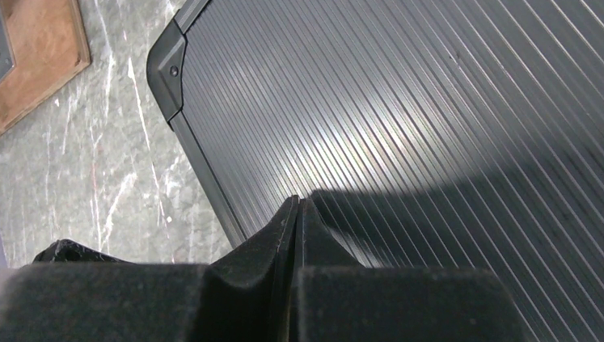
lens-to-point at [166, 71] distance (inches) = 7.6
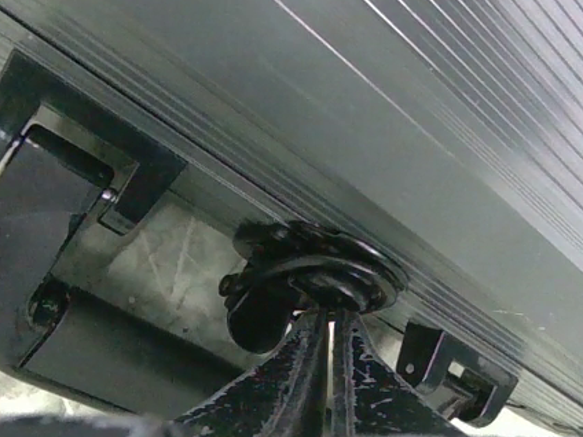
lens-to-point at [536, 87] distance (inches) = 4.5
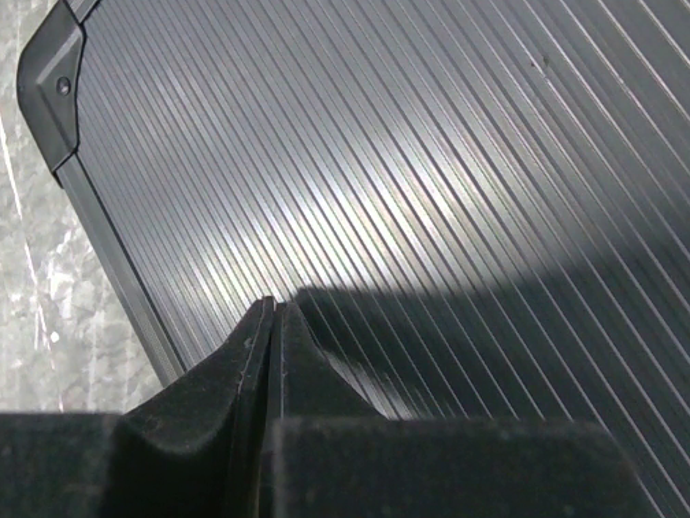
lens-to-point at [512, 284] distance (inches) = 4.9
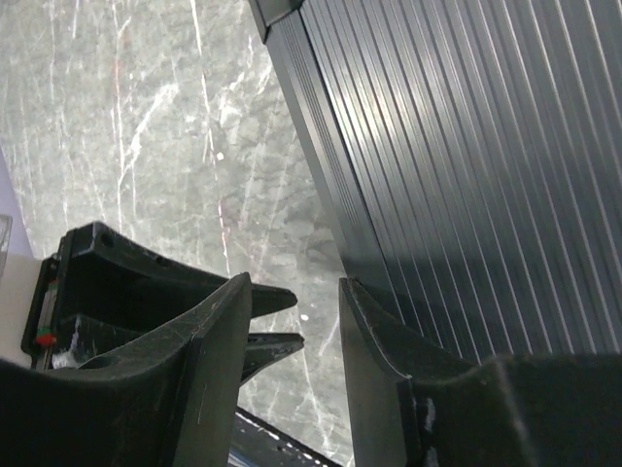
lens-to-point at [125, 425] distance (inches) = 2.1
